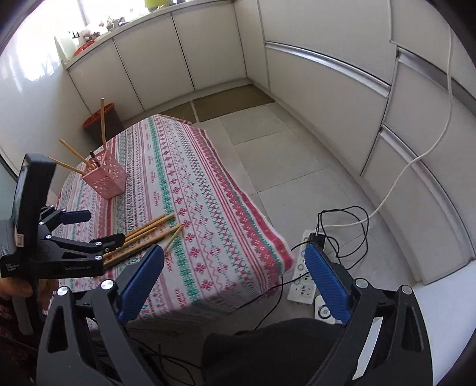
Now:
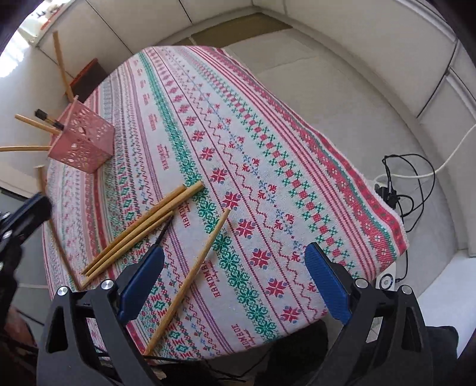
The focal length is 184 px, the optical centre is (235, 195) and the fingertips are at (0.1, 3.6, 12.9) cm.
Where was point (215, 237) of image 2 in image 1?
[174, 240]
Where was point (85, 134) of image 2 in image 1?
[109, 173]
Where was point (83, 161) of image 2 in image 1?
[104, 190]
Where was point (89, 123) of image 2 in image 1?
[112, 166]
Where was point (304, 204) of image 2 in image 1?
[219, 227]
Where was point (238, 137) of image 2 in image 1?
[195, 193]
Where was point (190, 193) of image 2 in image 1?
[166, 218]
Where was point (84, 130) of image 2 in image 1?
[108, 170]
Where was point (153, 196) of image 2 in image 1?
[147, 218]
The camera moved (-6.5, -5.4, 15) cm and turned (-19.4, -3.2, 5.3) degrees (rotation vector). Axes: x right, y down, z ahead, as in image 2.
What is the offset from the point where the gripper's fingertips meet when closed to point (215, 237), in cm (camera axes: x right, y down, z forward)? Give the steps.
Match in image 1: (174, 240)
Lens distortion: too large to triangulate
Depth: about 15.6 cm
Right of the camera = (x - centre x) * depth / focal length = (215 - 235) * 15.6 / 184 = -1.7 cm
Down from the camera = (y - centre y) * depth / focal length = (237 - 195) * 15.6 / 184 = 3.6 cm
From the fingertips = (right, down, depth) - fingertips = (-1.7, 3.6, 15.6) - (0.1, 3.6, 12.9) = (-1.8, 0.0, 2.7) cm
Would closing now pinch that exact spot? no
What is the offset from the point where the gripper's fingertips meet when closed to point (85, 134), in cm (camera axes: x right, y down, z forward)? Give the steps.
Match in image 1: (109, 173)
Lens distortion: too large to triangulate
Depth: about 18.2 cm
Right of the camera: about -20.9 cm
Down from the camera: about -8.6 cm
From the fingertips = (right, down, depth) - fingertips = (-20.9, -8.6, 18.2) - (0.1, 3.6, 12.9) = (-21.0, -12.2, 5.3) cm
Would closing now pinch that exact spot? no
